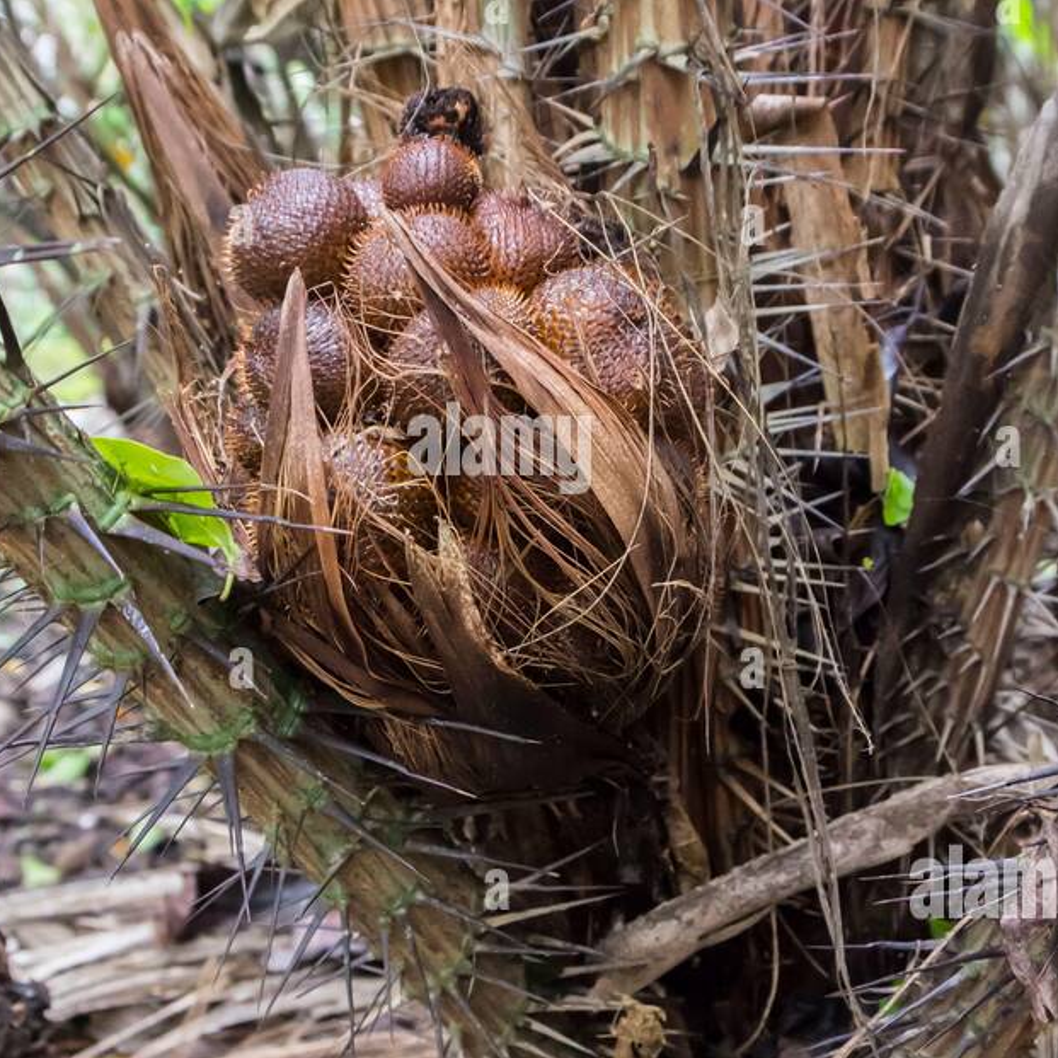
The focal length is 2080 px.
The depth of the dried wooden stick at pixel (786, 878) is 81.4 cm.
